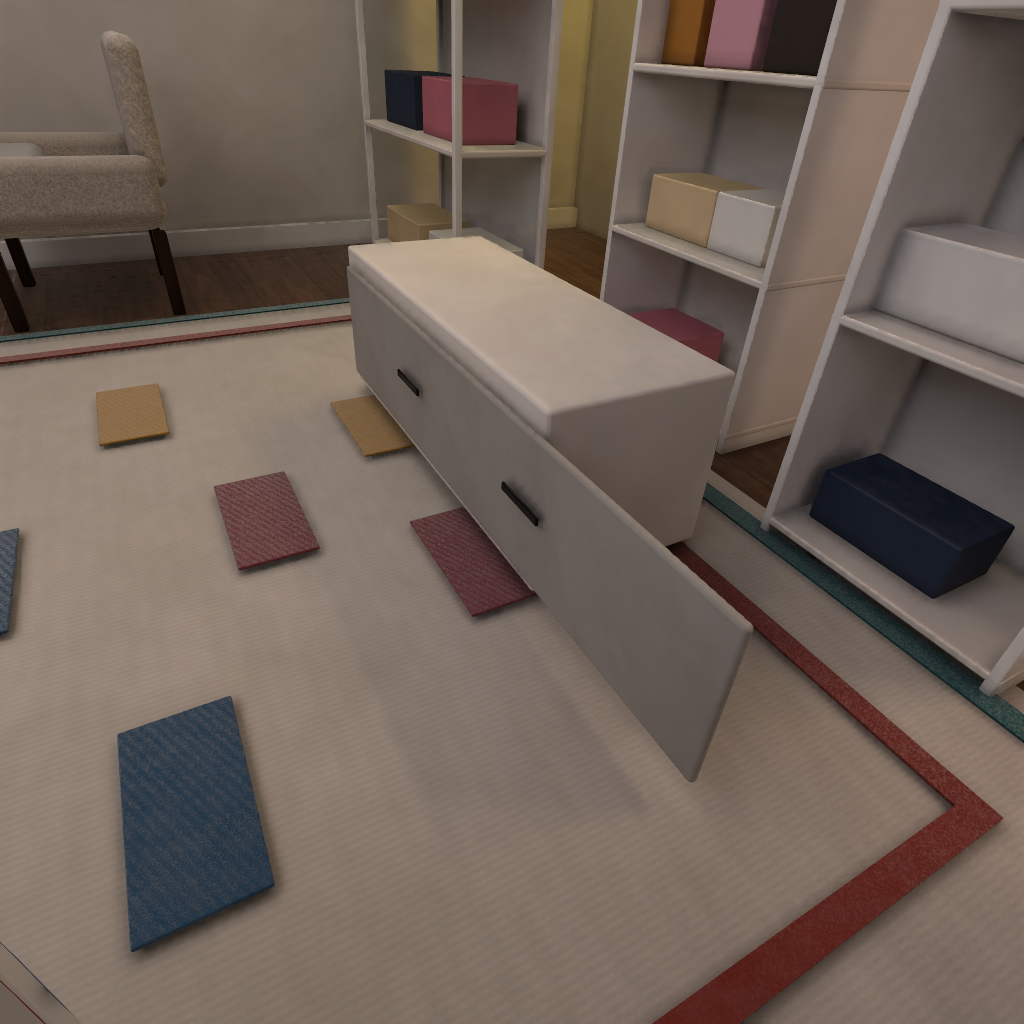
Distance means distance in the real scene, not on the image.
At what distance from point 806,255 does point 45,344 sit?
2.578 m

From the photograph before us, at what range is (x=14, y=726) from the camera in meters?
1.094

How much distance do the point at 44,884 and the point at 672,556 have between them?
3.228 ft

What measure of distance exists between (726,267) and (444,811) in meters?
1.562

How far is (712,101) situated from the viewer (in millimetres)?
2098

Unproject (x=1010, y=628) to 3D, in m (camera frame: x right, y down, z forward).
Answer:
(1.025, 0.239, 1.328)

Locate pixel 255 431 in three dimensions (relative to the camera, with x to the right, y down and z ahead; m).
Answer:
(-0.768, -0.241, 1.935)

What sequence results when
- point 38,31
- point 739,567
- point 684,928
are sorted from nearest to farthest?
1. point 684,928
2. point 739,567
3. point 38,31

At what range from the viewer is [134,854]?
918mm

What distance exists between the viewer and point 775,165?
1995 mm

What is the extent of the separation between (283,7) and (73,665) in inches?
130.77

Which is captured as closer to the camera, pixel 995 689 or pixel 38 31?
pixel 995 689

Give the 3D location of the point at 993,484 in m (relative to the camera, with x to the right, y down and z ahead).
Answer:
(1.105, -0.063, 1.483)

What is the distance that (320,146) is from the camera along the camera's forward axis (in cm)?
349.1

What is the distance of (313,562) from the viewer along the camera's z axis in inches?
57.87

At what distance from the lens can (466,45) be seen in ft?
10.173

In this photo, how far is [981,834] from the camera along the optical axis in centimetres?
100.7

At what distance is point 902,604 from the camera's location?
1.371 m

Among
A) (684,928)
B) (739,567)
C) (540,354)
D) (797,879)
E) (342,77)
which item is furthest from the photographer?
(342,77)

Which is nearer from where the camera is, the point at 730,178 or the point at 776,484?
the point at 776,484

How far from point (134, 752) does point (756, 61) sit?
6.908 ft

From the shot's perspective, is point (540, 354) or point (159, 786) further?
point (540, 354)

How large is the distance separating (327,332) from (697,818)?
7.361 ft
